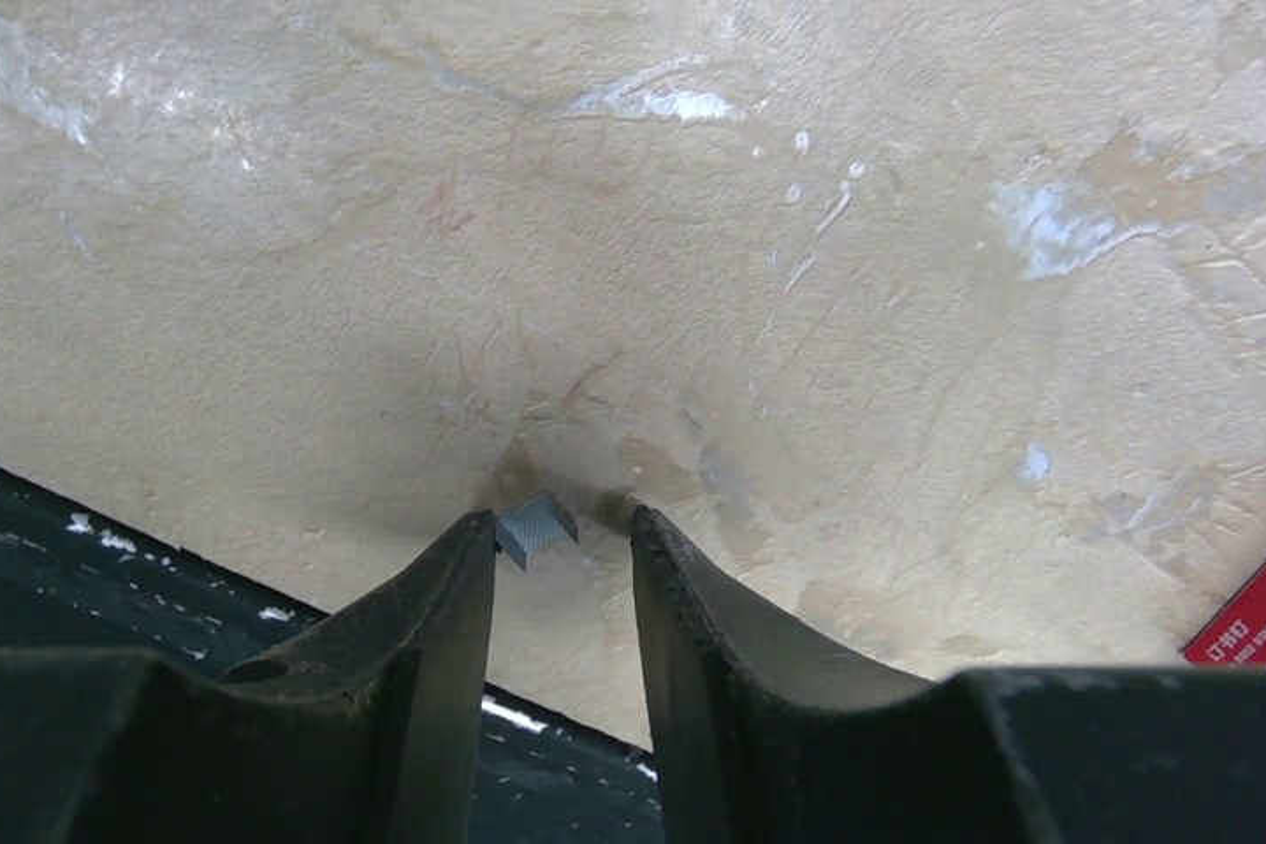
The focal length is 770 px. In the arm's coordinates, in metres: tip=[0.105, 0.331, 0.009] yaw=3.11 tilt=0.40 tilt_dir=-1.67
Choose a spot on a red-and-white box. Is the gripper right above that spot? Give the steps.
Red-and-white box: pixel (1249, 637)
Where the gripper would land: (555, 550)
Error right in the image: about 0.149 m
Error up in the image: about -0.022 m
Image right, in the arm's axes = (cos(yaw), sin(yaw)) = (cos(3.11), sin(3.11)) = (-1.000, 0.032)
Image up, in the arm's axes = (-sin(yaw), cos(yaw)) = (-0.032, -1.000)
Move = error right * image right + error up * image up = 0.149 * (-1.000, 0.032) + (-0.022) * (-0.032, -1.000) = (-0.148, 0.027) m
Target = tip + move = (0.105, 0.331) + (-0.148, 0.027) = (-0.043, 0.358) m
Length of the move = sqrt((-0.148)^2 + 0.027^2) = 0.150 m
Lined up (within 0.02 m)? 0.150 >= 0.02, so no
